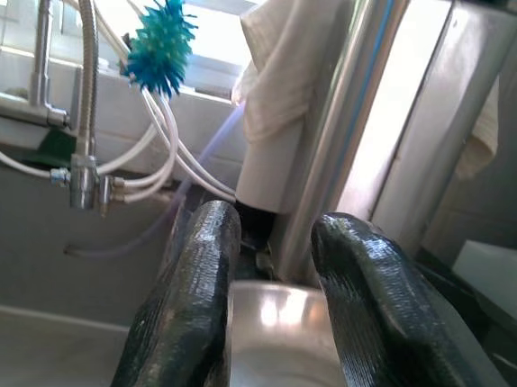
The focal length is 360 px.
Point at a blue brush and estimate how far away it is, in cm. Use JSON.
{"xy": [159, 49], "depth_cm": 33.3}
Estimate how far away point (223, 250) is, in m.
0.071
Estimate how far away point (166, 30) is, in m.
0.335
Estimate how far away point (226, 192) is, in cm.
45.7
